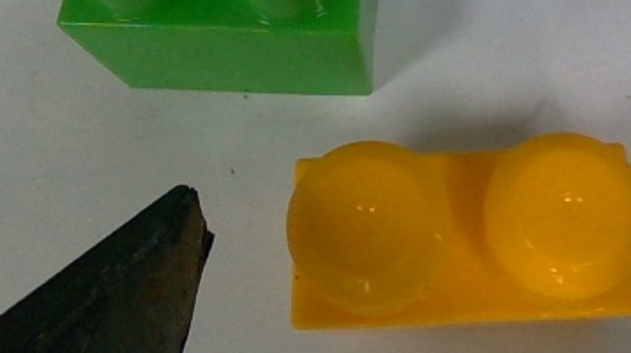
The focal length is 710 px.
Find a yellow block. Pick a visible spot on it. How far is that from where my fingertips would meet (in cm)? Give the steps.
Where the fingertips would meet: pixel (491, 212), depth ~ 10.2 cm
Yellow block: pixel (467, 235), depth ~ 12.3 cm
Ahead = object depth - fingertip depth = 12.3 - 10.2 = 2.1 cm
Right of the fingertips ~ -0.2 cm
Down from the fingertips ~ 0.8 cm
Distance = sqrt(ahead**2 + right**2 + down**2) = sqrt(2.1**2 + (-0.2)**2 + 0.8**2) = 2.3 cm
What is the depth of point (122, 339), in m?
0.078
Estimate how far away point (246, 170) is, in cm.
17.1
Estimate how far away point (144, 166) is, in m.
0.172
